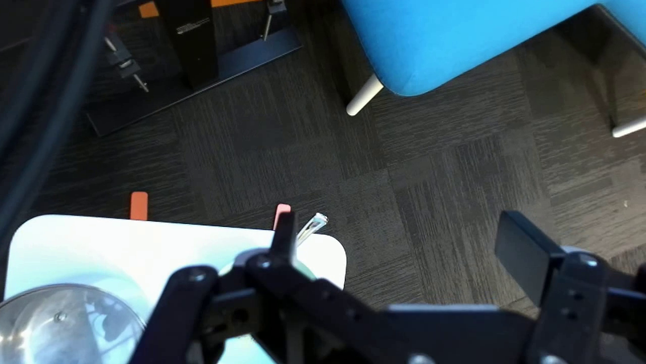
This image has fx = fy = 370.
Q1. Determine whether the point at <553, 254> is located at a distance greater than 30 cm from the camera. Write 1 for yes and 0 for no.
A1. 0

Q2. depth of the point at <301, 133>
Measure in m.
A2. About 1.205 m

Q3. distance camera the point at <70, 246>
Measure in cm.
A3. About 44.8 cm

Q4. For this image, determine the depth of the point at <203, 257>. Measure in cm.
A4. About 48.5 cm

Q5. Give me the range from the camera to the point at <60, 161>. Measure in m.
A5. About 1.027 m

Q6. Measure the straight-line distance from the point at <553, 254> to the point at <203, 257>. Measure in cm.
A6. About 43.8 cm

